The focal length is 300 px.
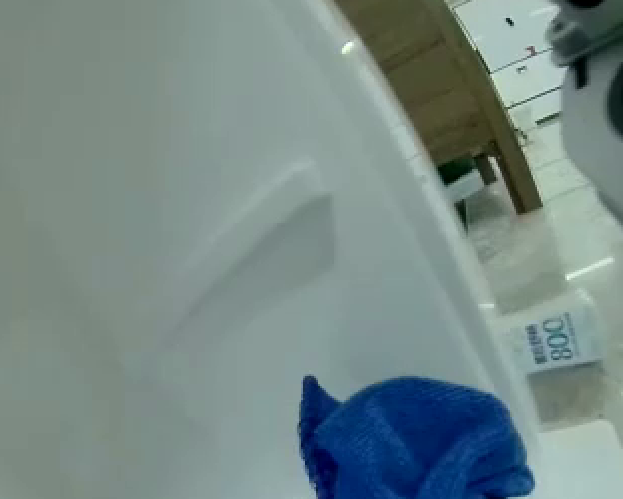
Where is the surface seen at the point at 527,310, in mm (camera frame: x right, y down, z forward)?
(188, 44, 221)

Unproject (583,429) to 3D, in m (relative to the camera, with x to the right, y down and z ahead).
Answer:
(0.152, 0.092, 0.105)

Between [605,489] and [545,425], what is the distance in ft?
0.34

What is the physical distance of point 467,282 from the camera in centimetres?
8.5

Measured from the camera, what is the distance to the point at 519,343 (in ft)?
0.69

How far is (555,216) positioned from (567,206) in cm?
4.8

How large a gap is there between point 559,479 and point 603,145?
15.4cm

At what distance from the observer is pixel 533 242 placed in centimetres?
47.9

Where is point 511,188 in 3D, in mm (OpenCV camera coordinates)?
(468, -178, 661)

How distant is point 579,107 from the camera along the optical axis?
0.284 ft

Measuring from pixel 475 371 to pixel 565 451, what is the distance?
10.0cm

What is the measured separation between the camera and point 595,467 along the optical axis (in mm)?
82

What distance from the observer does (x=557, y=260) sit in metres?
0.37

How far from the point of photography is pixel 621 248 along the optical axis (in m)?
0.29

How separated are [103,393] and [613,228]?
24.51 inches

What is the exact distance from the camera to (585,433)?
10.3 centimetres

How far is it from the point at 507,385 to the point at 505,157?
71.7cm

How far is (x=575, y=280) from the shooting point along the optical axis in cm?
30.3
